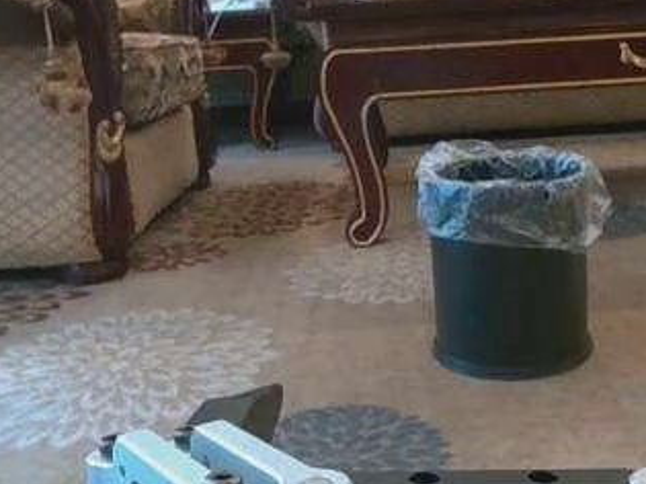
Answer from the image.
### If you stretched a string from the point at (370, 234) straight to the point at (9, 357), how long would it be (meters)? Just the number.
0.736

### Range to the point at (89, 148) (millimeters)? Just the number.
1566

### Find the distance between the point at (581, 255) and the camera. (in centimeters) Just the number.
103.1

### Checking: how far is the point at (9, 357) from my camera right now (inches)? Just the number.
51.3

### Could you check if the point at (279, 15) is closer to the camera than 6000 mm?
Yes

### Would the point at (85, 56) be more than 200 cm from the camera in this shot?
No

